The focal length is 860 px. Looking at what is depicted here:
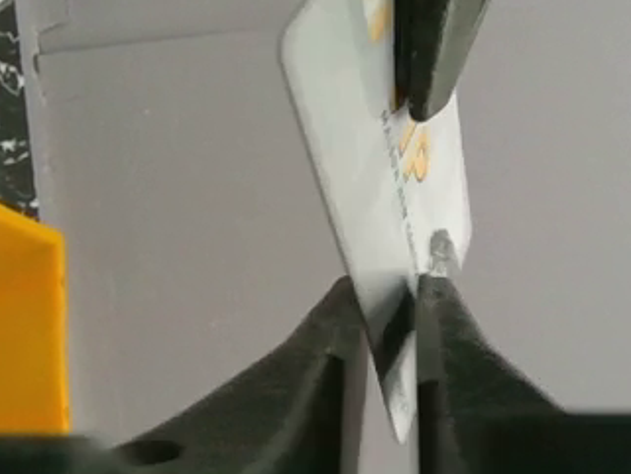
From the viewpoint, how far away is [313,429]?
0.09 m

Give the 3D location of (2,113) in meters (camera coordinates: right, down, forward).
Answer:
(-0.246, -0.100, 0.714)

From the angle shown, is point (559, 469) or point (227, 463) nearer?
point (559, 469)

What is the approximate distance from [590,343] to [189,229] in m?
0.36

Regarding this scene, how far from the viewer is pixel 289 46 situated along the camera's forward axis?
0.327 feet

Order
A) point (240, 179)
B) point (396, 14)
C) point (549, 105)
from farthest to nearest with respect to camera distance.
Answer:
point (240, 179)
point (549, 105)
point (396, 14)

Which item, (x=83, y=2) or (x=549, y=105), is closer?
(x=549, y=105)

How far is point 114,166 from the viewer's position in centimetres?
77.3

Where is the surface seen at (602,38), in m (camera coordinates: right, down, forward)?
(0.237, -0.163, 0.672)

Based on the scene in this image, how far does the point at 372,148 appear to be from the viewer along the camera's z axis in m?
0.12

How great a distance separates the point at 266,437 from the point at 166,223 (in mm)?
702

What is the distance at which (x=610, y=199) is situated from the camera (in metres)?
0.68

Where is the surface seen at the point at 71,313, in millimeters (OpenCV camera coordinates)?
(-207, 65, 777)

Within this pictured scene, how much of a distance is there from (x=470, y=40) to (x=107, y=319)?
675mm

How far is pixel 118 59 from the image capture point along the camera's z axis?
0.77 metres

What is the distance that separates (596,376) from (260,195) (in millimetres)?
325

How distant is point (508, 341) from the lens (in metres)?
0.70

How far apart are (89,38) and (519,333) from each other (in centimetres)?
45.3

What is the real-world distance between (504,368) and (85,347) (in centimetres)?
71.8

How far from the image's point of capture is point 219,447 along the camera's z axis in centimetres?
7.5

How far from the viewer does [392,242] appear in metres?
0.14

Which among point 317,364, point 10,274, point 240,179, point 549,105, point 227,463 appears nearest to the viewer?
point 227,463

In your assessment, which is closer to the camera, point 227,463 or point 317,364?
point 227,463
